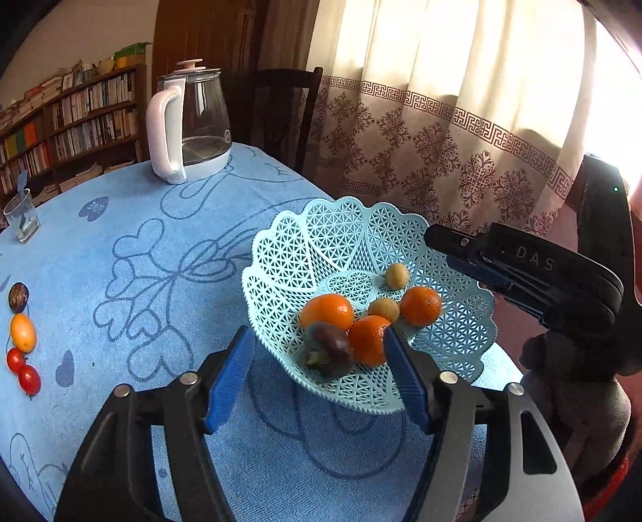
Input: Point <453, 288> is how far from the camera?
A: 0.22 m B: 0.42 m
Output: A
Input: Length of the straight line joining point <263, 438> and point <518, 266>?
A: 0.18 m B: 0.09 m C: 0.05 m
Output: A
Input: Which is the closer of the two, point <401, 123> or point <453, 255>?
A: point <453, 255> B: point <401, 123>
Output: A
Input: From this vantage point, how far off is point <416, 336>?
A: 0.43 m B: 0.21 m
Output: B
Input: Which has the larger distance to the camera, point <518, 266> or point <263, 438>?
A: point <518, 266> B: point <263, 438>
Output: B
Input: Range to point <154, 166>?
A: 0.07 m B: 0.27 m C: 0.04 m D: 0.14 m
Output: B
